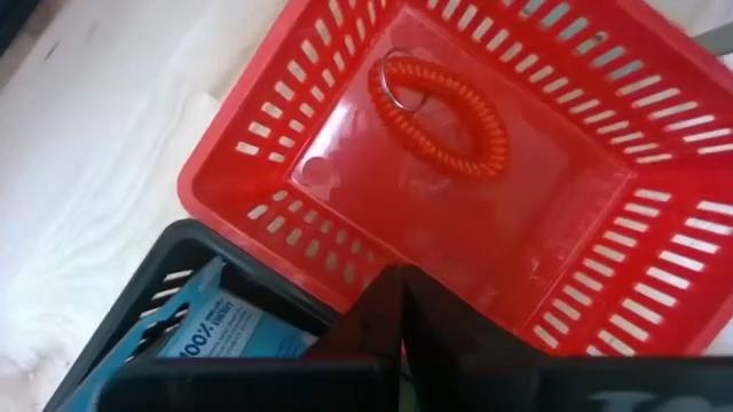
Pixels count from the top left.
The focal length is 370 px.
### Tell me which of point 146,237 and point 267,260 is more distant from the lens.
point 146,237

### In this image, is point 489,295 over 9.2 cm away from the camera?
yes

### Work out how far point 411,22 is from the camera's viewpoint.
15.0 cm

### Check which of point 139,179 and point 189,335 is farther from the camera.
point 139,179

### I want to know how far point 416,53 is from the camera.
15.2 cm

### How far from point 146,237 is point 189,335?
6.5 cm

